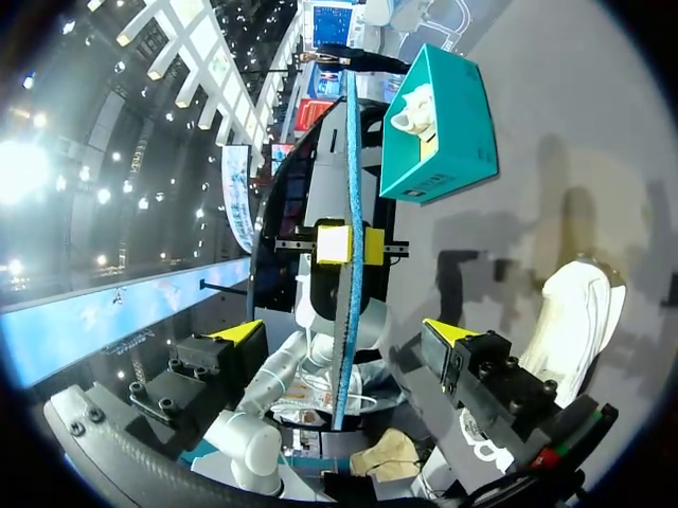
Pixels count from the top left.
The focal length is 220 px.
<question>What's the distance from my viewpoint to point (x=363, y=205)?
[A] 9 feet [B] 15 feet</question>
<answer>A</answer>
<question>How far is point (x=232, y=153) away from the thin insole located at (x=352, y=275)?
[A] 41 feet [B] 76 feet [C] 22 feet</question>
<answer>C</answer>
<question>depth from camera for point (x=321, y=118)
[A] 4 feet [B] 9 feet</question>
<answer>B</answer>
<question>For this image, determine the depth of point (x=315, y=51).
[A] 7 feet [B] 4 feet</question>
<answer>A</answer>
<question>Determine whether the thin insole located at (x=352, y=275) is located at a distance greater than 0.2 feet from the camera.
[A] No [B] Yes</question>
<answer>B</answer>
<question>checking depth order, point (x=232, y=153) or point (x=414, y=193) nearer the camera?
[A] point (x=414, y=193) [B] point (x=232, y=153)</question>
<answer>A</answer>
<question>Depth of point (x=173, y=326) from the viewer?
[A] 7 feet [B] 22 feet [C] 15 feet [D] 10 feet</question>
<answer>C</answer>
